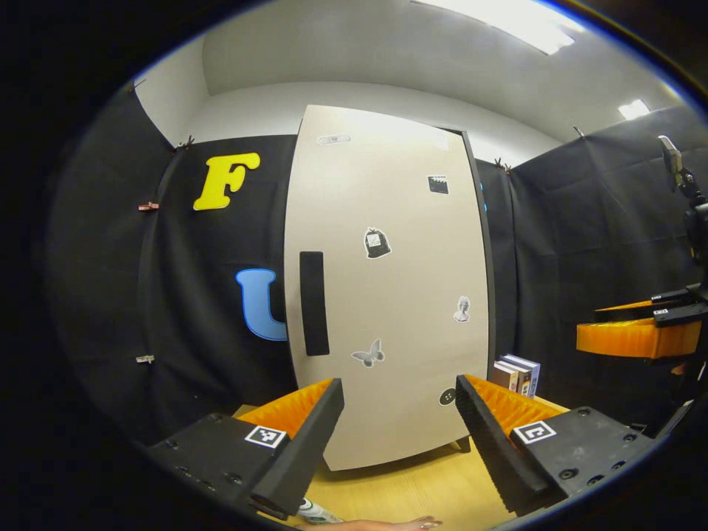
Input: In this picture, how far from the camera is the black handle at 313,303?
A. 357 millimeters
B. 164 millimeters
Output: A.
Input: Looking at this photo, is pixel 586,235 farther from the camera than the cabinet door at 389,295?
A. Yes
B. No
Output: A.
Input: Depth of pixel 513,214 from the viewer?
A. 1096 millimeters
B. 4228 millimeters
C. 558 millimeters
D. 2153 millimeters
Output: A.
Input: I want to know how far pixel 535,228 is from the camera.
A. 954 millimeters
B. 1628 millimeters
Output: A.
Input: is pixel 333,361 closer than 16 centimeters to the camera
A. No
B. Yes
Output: A.
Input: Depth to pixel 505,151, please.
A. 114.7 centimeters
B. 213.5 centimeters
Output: A.
